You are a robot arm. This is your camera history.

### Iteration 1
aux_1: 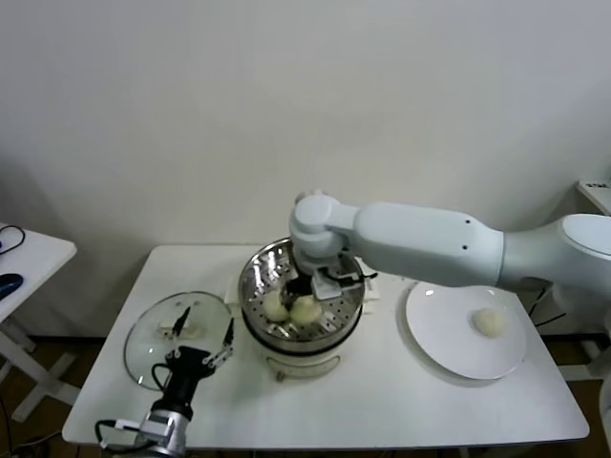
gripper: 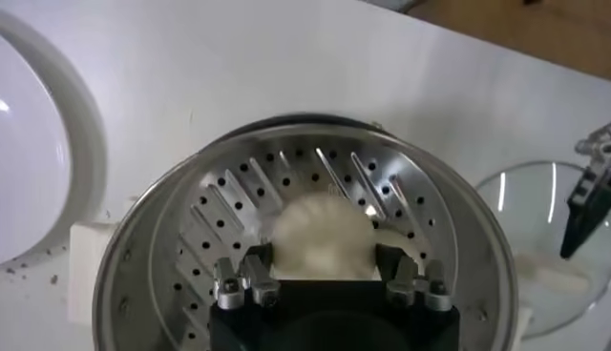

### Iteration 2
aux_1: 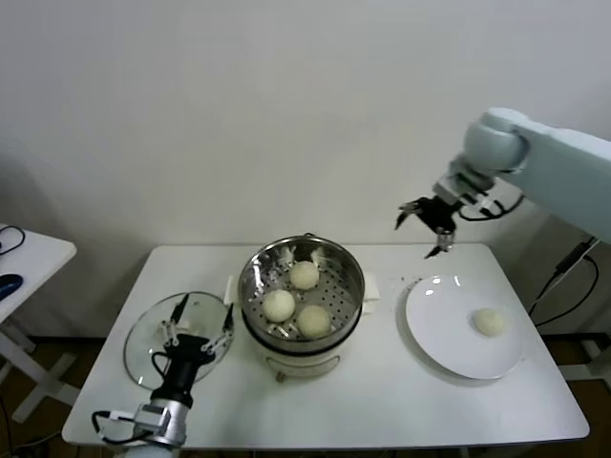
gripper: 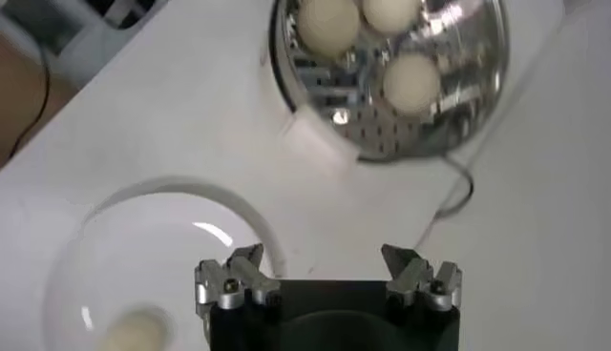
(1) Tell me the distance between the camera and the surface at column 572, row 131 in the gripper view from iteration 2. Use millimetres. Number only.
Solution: 633
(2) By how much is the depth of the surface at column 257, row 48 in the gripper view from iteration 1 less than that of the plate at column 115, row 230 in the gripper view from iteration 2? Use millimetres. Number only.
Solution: 79
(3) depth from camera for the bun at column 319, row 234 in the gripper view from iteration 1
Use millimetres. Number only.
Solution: 222
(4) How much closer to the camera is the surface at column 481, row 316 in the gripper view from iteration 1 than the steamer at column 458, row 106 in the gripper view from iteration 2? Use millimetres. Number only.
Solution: 152
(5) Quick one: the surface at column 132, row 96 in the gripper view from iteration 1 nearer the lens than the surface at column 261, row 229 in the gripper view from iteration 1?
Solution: Nope.
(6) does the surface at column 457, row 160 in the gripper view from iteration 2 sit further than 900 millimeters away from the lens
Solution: Nope.
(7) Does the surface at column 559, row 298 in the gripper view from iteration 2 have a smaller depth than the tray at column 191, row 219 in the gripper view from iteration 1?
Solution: Nope.
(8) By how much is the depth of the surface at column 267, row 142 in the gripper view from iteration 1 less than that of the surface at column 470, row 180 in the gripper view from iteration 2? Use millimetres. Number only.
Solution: 355
